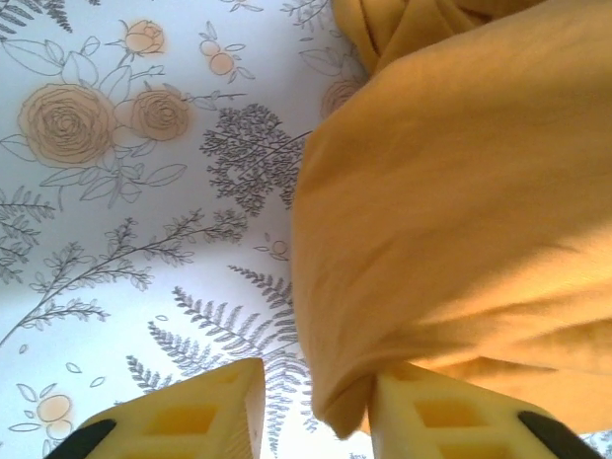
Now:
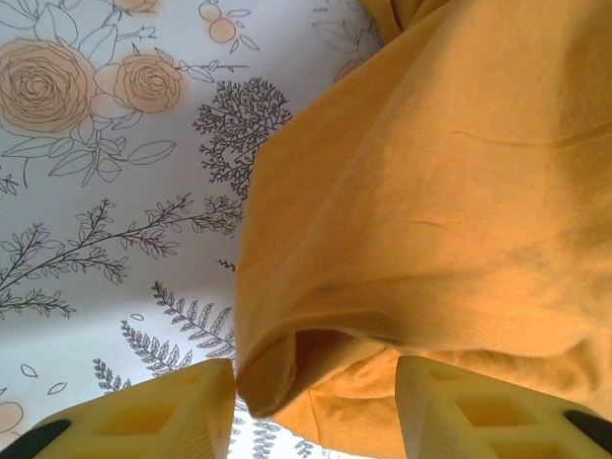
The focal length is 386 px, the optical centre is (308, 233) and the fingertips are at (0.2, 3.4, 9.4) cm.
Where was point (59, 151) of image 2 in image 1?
[88, 179]
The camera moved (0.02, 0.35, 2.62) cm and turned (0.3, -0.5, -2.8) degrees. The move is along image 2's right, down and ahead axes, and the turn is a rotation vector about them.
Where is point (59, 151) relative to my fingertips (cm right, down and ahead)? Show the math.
Match in image 1: (88, 179)
Lens distortion: small
Corrected for the turn = (88, 179) rotated by (-0.3, 0.5, 2.8) degrees = (95, 171)
Parallax in x = 95 - 59 = 36 px
Pixels from centre = 95 - 308 = -213 px
Depth = (focal length * move right - pixels from centre * move ahead) / parallax = (386 * 0.02 - (-213) * 2.62) / 36 = (7.72 - (-558.06)) / 36 = 565.78 / 36 = 15.7 cm
Right of the camera ~ -10.3 cm
Down from the camera ~ -3.4 cm
From the fingertips = (right, down, depth) - fingertips = (-10.3, -3.4, 15.7) - (0.2, 3.4, 9.4) = (-10.5, -6.8, 6.3) cm
Between the fingers? no
